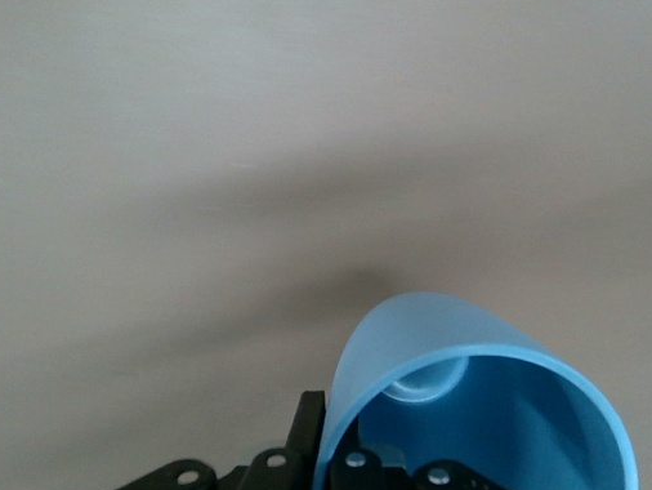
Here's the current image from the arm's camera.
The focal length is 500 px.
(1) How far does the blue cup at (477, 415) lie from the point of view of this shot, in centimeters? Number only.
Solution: 20.5
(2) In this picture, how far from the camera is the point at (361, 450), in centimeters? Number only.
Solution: 12.2
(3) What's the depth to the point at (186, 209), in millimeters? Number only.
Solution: 307
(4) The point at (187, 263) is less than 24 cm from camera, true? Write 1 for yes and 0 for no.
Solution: 0
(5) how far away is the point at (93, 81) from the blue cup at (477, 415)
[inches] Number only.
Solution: 10.4
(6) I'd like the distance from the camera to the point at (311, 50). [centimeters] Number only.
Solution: 28.7
